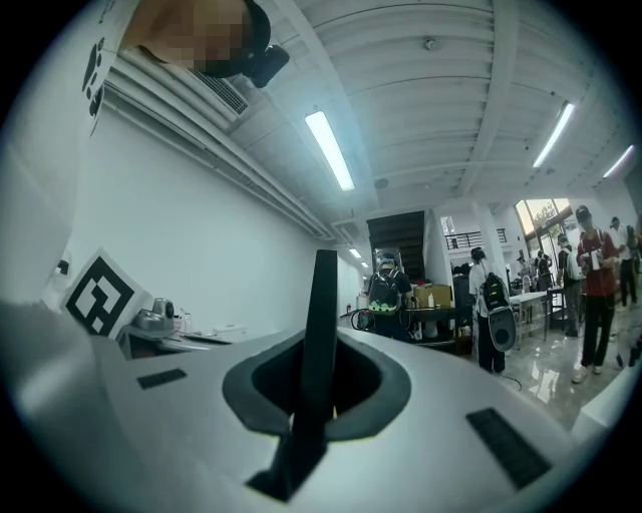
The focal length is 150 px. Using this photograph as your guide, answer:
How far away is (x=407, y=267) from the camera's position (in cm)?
375.3

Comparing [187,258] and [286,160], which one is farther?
[286,160]

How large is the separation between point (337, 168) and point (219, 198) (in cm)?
147.0

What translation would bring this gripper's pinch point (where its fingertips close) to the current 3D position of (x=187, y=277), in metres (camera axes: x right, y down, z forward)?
(-1.272, 0.161, 1.074)

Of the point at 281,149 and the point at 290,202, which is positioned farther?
the point at 290,202

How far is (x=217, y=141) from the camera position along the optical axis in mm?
1229

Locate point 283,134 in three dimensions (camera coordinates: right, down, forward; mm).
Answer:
(-424, -1412, 1477)

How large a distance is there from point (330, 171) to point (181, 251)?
213.3 cm

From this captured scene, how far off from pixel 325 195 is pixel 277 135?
1.368m

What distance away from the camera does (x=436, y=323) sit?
82.25 inches

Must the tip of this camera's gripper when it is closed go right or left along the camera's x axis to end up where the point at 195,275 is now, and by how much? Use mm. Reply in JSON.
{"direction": "left", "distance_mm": 1233}

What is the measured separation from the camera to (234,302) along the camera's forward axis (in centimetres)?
160.4

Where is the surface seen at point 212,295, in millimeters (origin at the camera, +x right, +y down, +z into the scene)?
(-1138, 427, 1382)

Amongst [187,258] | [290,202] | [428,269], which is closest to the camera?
[187,258]

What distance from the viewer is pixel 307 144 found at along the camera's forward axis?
162.8 centimetres

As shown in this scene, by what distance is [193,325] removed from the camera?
3.709ft

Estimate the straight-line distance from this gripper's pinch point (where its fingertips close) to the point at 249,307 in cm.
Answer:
200.1

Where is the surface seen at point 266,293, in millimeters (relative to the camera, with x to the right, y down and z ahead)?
(-774, 557, 2100)

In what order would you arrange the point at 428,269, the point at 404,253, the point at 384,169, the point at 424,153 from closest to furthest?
the point at 424,153 < the point at 384,169 < the point at 428,269 < the point at 404,253

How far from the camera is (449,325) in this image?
1882mm

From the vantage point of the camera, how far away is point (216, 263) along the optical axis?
4.878 ft

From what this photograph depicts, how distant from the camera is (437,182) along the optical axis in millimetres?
2071

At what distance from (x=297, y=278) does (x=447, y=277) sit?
2710mm

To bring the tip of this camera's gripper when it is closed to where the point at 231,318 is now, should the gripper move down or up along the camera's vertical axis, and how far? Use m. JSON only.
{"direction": "down", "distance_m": 0.676}

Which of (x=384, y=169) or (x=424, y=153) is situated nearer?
(x=424, y=153)

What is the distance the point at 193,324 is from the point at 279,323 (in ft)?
4.290

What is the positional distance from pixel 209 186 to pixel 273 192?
87.4 cm
